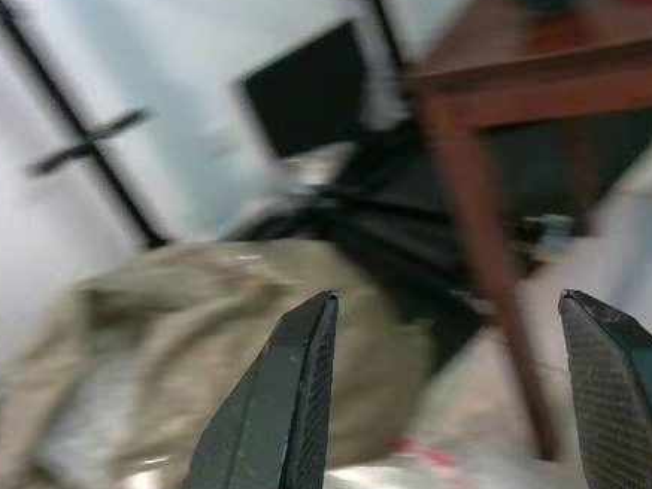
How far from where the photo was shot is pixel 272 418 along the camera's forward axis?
0.259 ft

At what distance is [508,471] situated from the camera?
2.955 ft

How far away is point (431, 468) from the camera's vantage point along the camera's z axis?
2.616 ft

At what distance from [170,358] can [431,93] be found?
53.8 centimetres

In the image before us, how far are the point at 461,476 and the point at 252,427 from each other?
0.83 m

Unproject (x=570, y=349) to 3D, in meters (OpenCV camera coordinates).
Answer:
(0.045, 0.019, 0.107)

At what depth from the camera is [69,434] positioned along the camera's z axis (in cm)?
89.3

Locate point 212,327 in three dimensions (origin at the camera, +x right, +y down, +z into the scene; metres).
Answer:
(-0.166, 0.123, 0.919)

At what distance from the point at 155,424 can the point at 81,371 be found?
0.20 meters

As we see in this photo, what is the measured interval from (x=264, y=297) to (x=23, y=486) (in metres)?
0.42

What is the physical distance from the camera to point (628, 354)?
8.2 centimetres

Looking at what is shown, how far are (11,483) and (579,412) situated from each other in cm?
97.4

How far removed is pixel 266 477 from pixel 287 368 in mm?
18

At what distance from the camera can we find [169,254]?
1059mm

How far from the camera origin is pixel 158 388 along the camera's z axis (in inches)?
35.02

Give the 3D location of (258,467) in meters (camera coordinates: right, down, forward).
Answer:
(-0.008, 0.026, 0.073)

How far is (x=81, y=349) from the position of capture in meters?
0.96

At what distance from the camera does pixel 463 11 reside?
0.80m
